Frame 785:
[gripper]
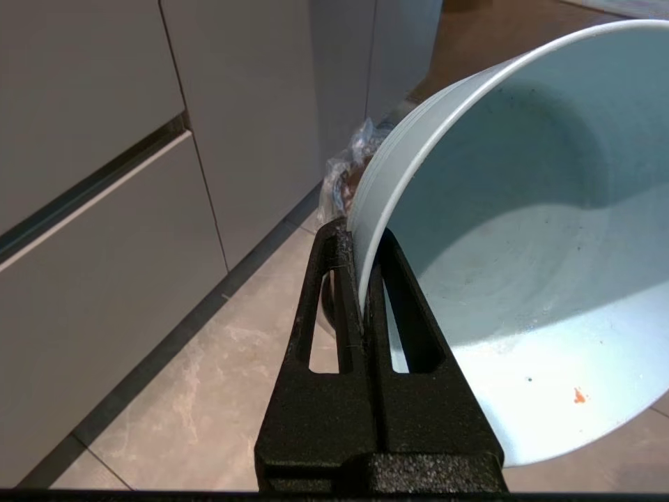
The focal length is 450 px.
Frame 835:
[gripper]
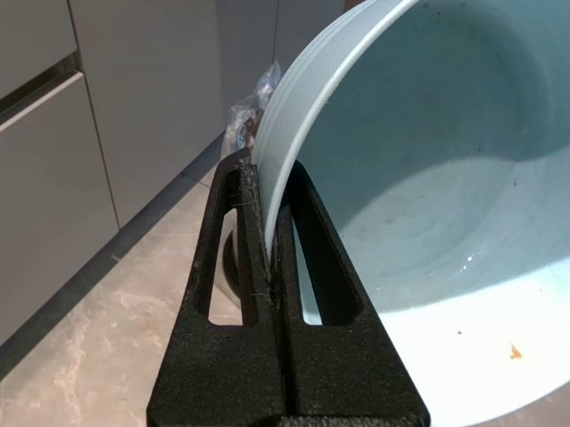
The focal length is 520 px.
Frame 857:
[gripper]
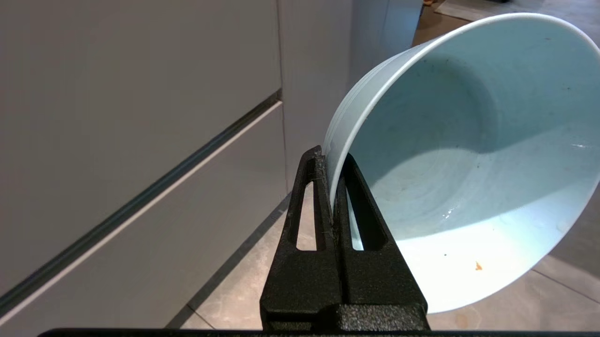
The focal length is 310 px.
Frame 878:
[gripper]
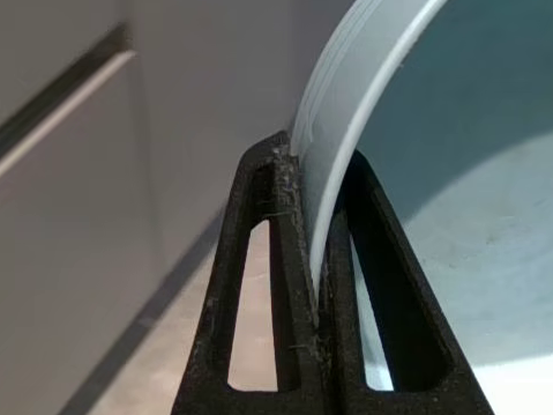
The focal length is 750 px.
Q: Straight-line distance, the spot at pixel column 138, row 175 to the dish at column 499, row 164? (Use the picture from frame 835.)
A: 67.9 cm.
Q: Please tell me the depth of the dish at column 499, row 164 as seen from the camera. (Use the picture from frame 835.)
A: 21.6 cm.
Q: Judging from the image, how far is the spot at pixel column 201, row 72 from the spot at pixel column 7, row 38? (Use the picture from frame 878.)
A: 27.6 cm.
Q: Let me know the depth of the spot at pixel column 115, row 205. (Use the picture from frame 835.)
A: 79.5 cm.
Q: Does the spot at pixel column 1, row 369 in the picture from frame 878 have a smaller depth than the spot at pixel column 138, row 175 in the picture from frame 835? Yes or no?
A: Yes.
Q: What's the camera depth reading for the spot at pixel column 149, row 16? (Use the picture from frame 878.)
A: 58.9 cm.
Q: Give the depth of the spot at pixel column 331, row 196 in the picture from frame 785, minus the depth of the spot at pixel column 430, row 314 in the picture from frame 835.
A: 49.0 cm.
